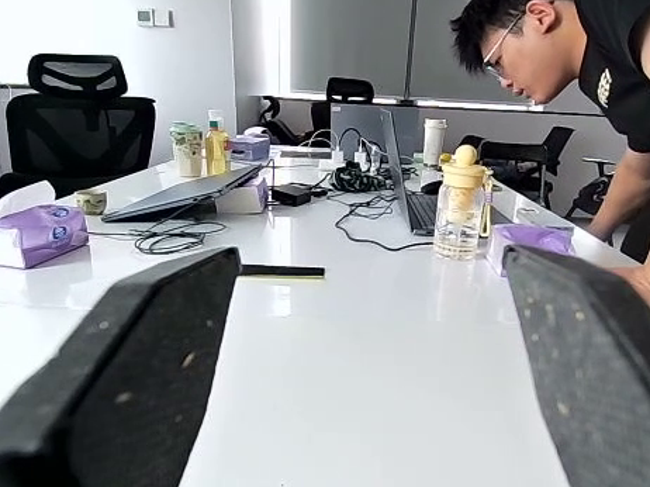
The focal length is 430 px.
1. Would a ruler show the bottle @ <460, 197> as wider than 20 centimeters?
Nope
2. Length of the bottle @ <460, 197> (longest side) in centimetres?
18.5
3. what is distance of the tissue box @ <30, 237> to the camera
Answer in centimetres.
58.2
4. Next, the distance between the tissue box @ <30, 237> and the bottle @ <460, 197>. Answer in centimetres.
62.0
